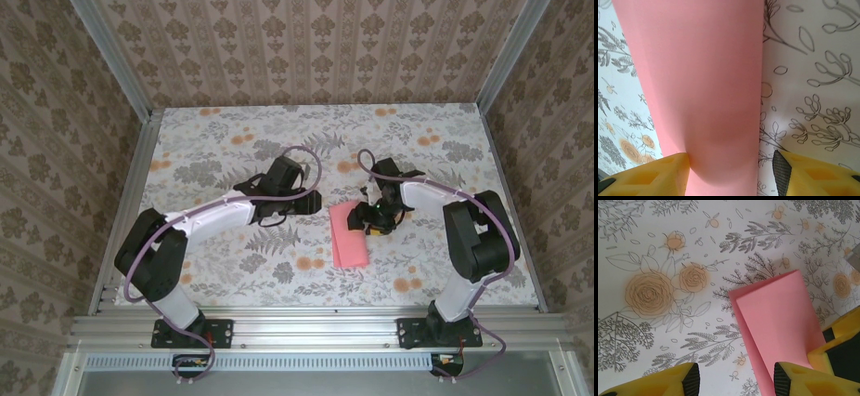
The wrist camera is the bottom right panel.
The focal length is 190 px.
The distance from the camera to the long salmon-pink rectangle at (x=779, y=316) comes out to 0.195 meters.
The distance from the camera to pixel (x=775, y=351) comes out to 0.193 meters.
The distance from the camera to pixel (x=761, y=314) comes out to 0.193 meters.
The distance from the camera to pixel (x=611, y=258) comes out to 0.158 meters.
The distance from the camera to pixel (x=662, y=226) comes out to 0.179 meters.
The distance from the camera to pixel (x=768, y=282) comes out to 0.208 meters.
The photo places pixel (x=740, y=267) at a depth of 0.207 meters.
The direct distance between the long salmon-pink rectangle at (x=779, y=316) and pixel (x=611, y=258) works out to 0.165 meters.
